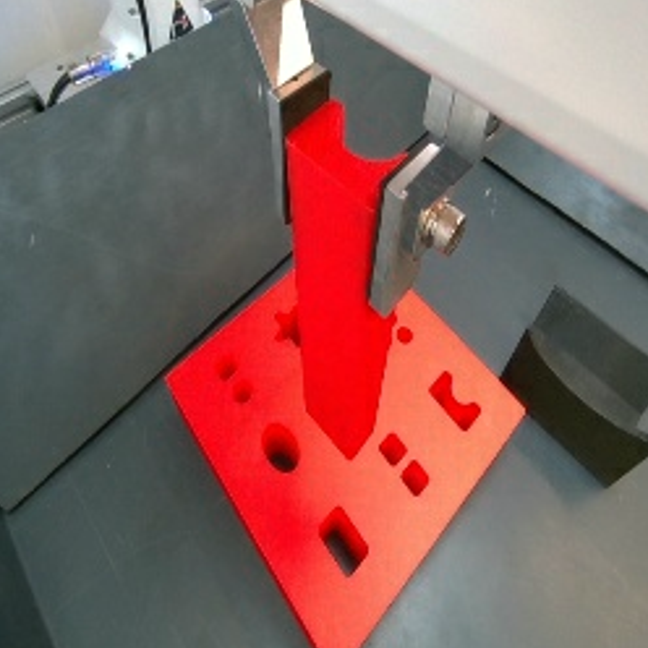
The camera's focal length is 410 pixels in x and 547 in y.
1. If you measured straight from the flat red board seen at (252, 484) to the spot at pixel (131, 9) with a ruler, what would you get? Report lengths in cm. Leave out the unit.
46.1
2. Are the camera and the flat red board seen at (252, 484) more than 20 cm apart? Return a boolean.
True
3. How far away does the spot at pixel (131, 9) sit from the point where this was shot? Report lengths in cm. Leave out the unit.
49.6
